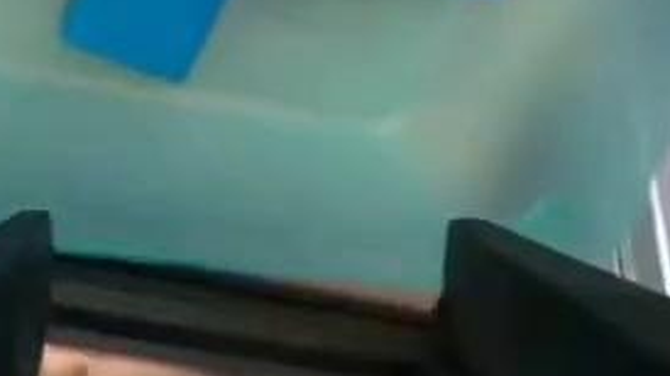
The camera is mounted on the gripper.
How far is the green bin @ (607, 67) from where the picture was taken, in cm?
The camera is 17.8 cm from the green bin @ (607, 67).
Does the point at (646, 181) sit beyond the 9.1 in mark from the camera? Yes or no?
No
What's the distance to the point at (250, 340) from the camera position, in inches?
Depth: 8.4 in.
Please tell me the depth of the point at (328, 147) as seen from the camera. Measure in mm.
That's 211 mm.
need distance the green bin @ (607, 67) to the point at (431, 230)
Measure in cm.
Approximately 5.4 cm.
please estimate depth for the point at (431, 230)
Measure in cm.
The point at (431, 230) sits about 19.9 cm away.
